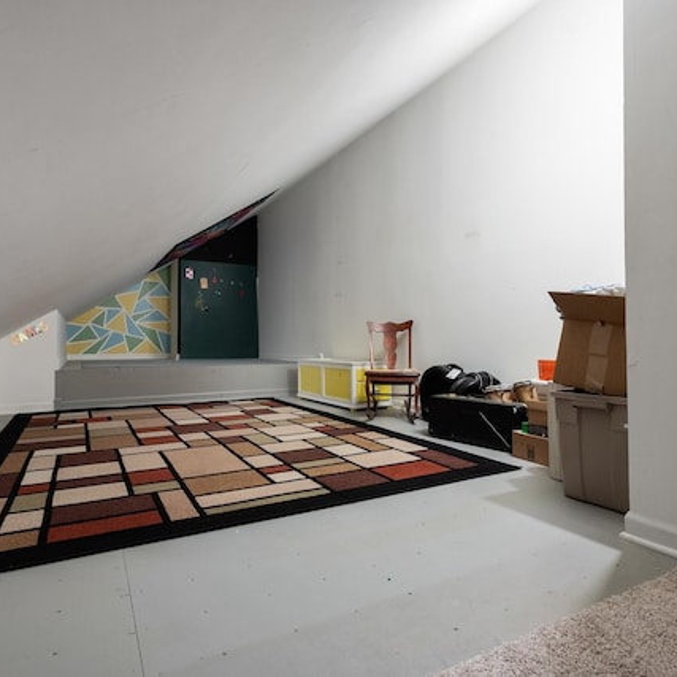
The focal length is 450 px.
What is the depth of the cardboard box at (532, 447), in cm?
253.5
